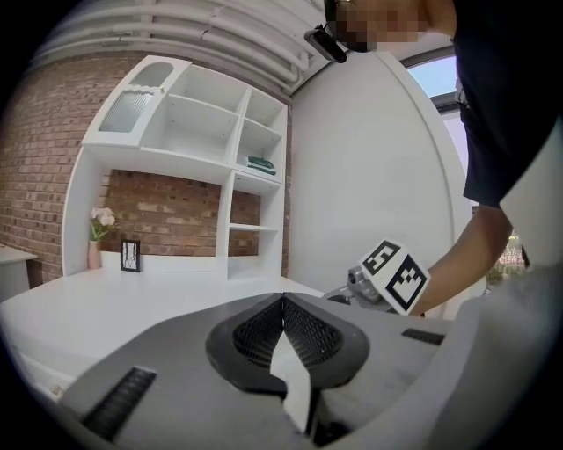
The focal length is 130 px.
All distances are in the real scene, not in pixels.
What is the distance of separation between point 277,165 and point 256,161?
15.9cm

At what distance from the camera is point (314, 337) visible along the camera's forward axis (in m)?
0.07

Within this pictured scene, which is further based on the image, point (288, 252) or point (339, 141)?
point (288, 252)

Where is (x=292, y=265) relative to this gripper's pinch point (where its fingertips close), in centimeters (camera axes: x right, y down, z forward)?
(7.2, 29.5, 98.0)

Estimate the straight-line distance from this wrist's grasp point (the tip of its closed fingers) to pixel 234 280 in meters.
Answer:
0.55

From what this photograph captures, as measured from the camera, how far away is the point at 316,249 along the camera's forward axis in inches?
36.22

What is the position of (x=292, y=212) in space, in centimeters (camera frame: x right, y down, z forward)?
(8.3, -11.0, 115.3)

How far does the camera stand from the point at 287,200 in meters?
1.17

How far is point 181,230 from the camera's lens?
67.2cm

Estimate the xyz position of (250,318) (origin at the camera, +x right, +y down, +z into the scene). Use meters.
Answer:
(-0.019, 0.054, 0.065)

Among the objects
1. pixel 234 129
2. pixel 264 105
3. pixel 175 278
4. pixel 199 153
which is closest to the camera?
pixel 175 278

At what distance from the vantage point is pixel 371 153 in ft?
2.10

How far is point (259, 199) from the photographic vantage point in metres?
1.00

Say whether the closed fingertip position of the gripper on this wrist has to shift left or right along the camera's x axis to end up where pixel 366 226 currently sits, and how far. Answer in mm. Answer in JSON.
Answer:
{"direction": "right", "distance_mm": 452}

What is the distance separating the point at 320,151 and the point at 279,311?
1.11 meters

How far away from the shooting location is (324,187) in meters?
0.91

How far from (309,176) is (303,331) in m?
1.08

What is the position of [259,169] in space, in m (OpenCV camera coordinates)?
(-0.127, -0.296, 0.669)

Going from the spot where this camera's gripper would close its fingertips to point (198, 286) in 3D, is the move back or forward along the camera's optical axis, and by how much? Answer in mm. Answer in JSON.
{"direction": "forward", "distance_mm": 341}

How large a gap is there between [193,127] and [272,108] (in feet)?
1.89

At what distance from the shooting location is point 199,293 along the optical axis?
15.28 inches

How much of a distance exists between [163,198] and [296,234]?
0.97m

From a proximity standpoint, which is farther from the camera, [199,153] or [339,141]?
[339,141]

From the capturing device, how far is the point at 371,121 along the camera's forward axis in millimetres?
622

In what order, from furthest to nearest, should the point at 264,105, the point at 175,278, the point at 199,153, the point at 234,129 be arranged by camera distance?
the point at 264,105 > the point at 199,153 > the point at 234,129 > the point at 175,278

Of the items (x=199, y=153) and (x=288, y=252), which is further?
(x=288, y=252)

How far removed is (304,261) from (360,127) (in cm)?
103.2
